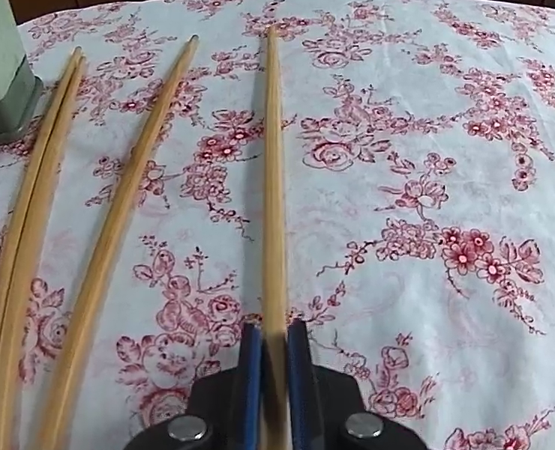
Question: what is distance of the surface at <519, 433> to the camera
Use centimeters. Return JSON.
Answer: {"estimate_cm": 10.9}

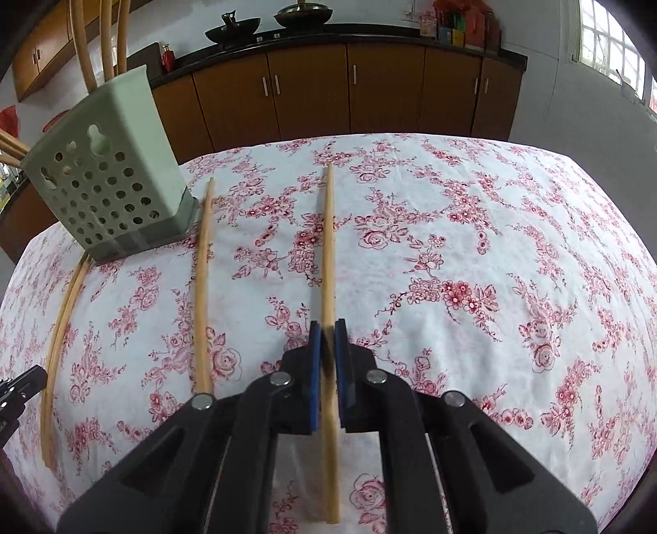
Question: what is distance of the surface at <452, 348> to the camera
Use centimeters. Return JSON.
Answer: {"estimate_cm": 11.9}

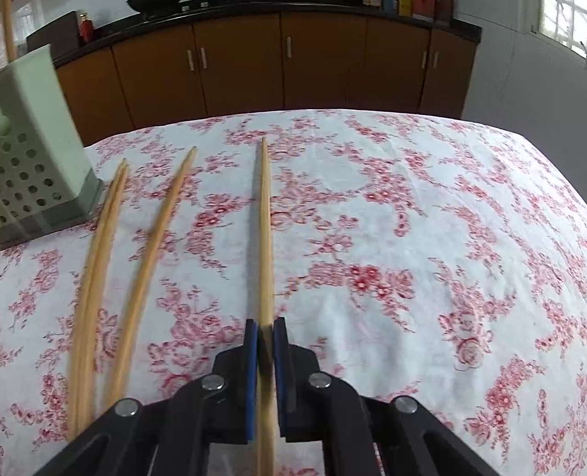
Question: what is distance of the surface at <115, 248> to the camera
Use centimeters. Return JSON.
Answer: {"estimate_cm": 16.0}

